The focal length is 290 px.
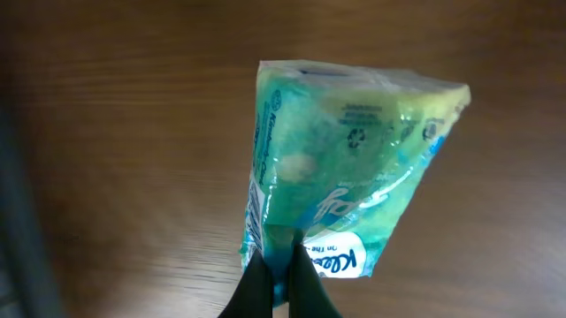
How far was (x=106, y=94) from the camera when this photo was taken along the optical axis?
228 mm

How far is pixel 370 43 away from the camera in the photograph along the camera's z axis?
160 mm

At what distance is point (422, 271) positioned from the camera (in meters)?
0.189

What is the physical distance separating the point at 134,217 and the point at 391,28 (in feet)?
0.824

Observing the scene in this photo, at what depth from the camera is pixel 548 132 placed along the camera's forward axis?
0.480 ft

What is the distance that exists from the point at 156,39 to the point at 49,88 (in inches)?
4.86

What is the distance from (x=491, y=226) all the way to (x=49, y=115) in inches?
13.84

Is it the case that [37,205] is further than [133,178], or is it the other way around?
[37,205]

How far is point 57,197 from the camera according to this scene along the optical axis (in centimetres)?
28.3

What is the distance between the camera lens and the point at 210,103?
202 millimetres

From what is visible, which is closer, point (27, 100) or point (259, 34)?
point (259, 34)

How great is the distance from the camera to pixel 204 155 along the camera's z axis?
21.6 cm

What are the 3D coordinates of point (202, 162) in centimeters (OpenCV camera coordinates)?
(-6.2, 0.3, 21.8)

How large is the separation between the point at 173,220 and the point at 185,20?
157mm

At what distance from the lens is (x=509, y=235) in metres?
0.166

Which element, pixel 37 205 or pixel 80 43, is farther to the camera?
pixel 37 205

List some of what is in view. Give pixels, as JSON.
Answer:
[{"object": "green Kleenex tissue pack", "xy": [355, 151]}]

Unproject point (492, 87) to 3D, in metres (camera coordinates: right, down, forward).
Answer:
(0.109, -0.038, 0.148)
